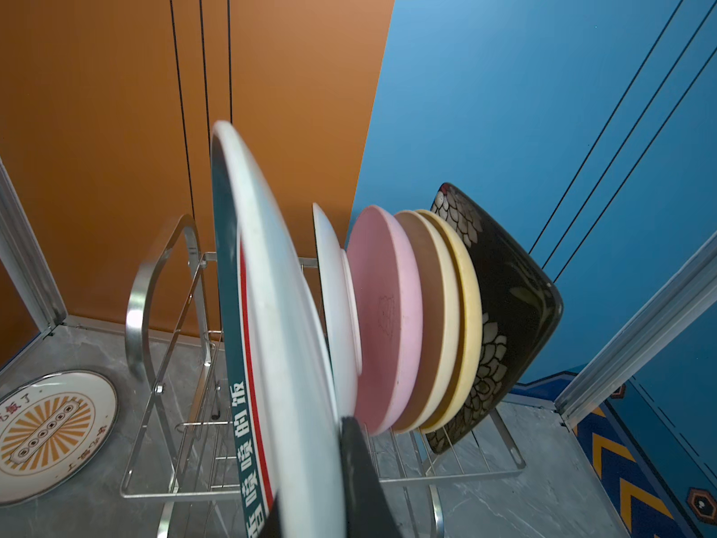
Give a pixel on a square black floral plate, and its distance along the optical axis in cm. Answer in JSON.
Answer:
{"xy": [510, 298], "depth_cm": 25.8}

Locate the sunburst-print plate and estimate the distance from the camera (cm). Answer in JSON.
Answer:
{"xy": [35, 433], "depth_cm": 44.1}

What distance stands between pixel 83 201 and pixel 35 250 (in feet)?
0.586

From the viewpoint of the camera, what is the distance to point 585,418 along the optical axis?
2.442 ft

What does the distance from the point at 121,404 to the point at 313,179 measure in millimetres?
511

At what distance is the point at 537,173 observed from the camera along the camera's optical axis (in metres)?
0.484

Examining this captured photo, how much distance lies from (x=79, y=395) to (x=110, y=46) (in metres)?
0.536

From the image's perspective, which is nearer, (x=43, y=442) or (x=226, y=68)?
(x=226, y=68)

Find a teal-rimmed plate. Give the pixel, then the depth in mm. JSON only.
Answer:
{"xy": [277, 303], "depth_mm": 76}

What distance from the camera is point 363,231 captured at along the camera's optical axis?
301mm

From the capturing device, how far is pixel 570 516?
0.572 metres

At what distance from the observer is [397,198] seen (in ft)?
1.644

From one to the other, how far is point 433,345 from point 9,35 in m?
0.644

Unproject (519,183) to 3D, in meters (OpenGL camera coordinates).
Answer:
(0.246, 0.125, -0.492)

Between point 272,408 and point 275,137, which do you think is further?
point 275,137

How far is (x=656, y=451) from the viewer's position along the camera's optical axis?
606mm

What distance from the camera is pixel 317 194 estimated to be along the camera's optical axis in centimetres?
49.5

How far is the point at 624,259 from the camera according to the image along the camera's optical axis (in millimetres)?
571

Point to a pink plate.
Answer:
[384, 321]

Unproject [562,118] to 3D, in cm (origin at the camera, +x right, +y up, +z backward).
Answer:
(27.8, 19.5, -44.2)

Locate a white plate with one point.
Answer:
[335, 298]

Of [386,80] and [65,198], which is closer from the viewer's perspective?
[386,80]
